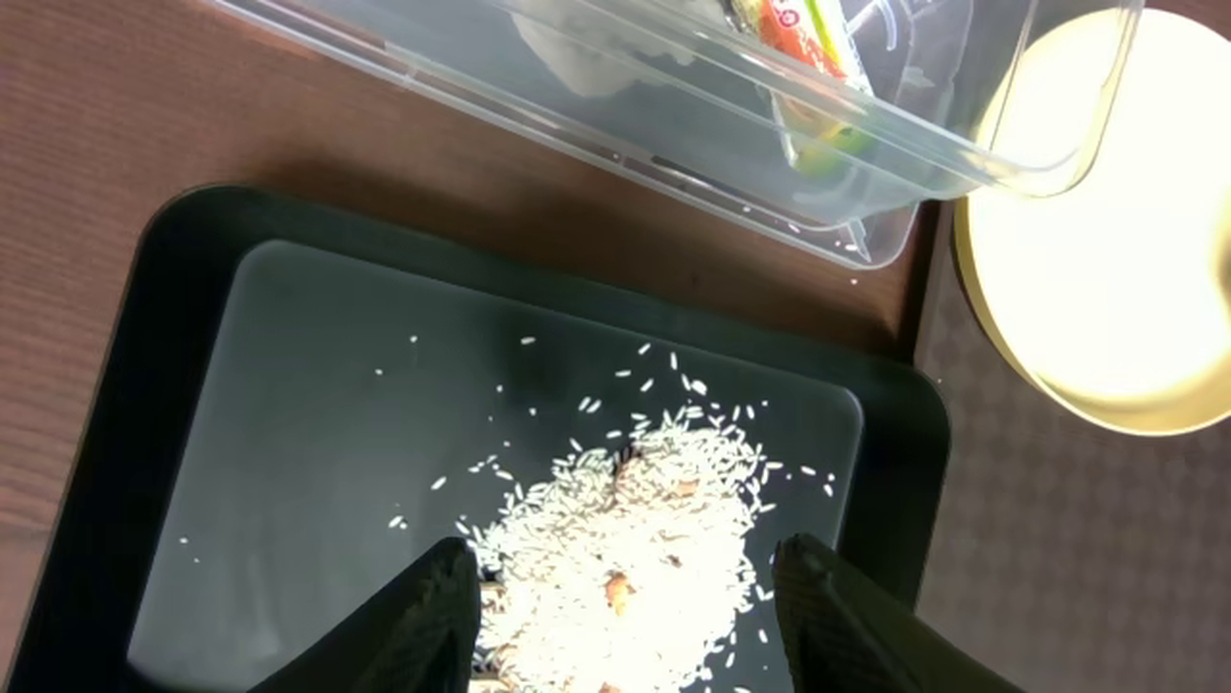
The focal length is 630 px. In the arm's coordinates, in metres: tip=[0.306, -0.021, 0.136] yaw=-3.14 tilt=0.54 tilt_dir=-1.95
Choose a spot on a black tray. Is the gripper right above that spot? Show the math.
Black tray: at (258, 455)
Where the gripper would land: (534, 452)
Offset right in the picture ≈ -0.095 m
Offset up in the picture ≈ 0.000 m
Picture right, in the arm's axes = (cos(yaw), sin(yaw)) = (cos(-3.14), sin(-3.14)) = (-1.000, -0.002)
Picture up, in the arm's axes = (-sin(yaw), cos(yaw)) = (0.002, -1.000)
Move = offset right · picture right + offset up · picture up = -0.095 · (-1.000, -0.002) + 0.000 · (0.002, -1.000) = (0.095, 0.000) m
Target = tip + move = (0.306, -0.021) + (0.095, 0.000) = (0.401, -0.021) m
Length of the move = √(0.095² + 0.000²) = 0.095 m
Lined up (within 0.02 m)? 0.095 ≥ 0.02, so no
